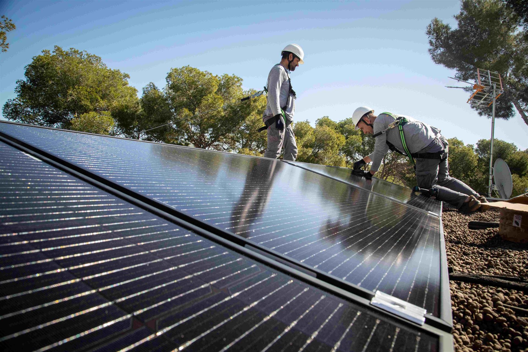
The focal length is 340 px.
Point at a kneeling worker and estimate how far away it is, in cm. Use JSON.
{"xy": [417, 150], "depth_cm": 276.2}
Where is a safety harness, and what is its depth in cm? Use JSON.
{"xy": [407, 152], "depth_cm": 277.2}
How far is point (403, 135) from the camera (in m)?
2.67
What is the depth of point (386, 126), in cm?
269.2
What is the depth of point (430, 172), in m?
2.83
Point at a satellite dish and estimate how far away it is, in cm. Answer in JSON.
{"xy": [502, 178], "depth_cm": 474.1}
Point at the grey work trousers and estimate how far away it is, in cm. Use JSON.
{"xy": [441, 176], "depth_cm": 294.9}
